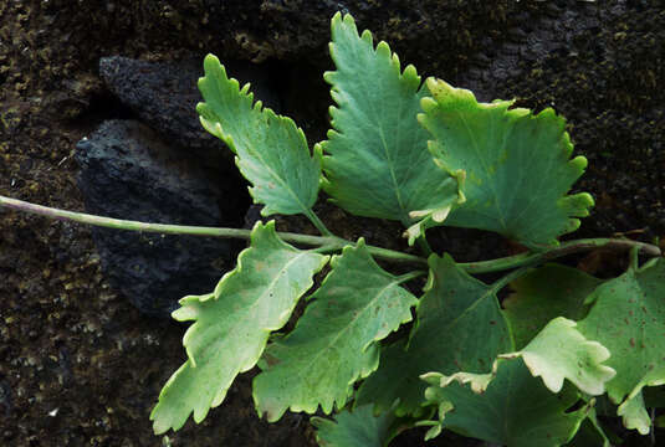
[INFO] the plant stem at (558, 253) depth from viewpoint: 27.0 centimeters
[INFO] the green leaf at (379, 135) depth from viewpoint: 25.5 centimeters
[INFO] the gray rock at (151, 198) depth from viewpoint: 28.8 centimeters
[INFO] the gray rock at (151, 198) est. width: 3.9 centimeters
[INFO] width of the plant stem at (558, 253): 0.3 centimeters
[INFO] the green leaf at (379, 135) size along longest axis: 6.2 centimeters
